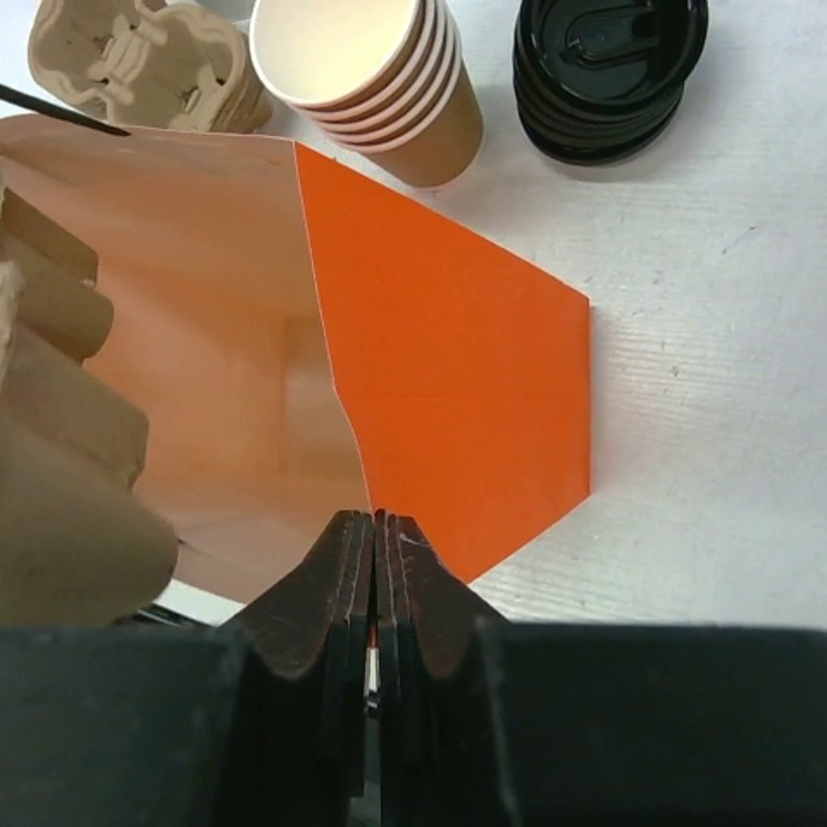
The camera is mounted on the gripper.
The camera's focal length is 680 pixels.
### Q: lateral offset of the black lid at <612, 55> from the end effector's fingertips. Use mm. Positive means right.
+121

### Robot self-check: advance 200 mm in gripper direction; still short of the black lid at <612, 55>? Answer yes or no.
Yes

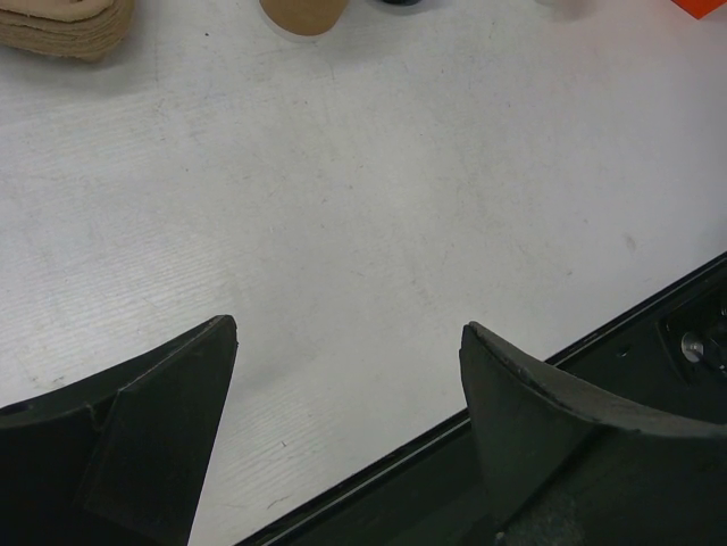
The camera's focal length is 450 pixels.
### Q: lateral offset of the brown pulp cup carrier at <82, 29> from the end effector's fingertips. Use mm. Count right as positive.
-150

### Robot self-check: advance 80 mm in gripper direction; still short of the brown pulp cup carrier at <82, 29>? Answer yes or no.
Yes

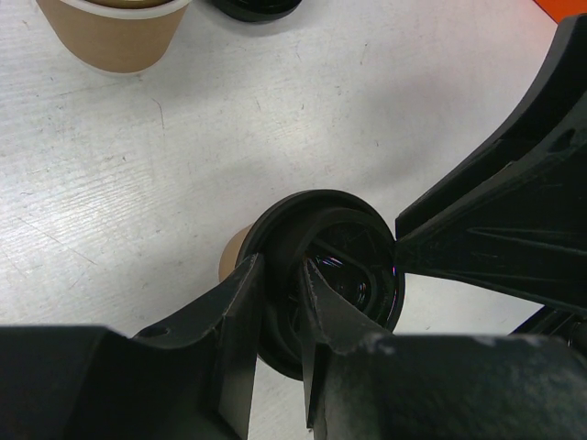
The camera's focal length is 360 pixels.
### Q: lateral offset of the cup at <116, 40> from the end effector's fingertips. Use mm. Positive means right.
-80

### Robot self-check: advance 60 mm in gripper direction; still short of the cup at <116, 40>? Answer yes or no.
Yes

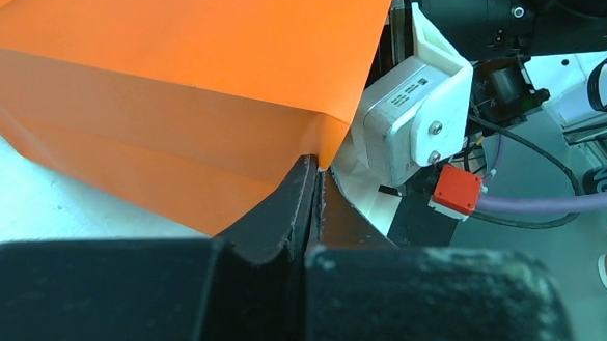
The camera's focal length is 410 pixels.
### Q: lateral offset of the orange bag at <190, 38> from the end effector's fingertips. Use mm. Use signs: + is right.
-52

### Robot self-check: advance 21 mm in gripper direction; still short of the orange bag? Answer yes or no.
Yes

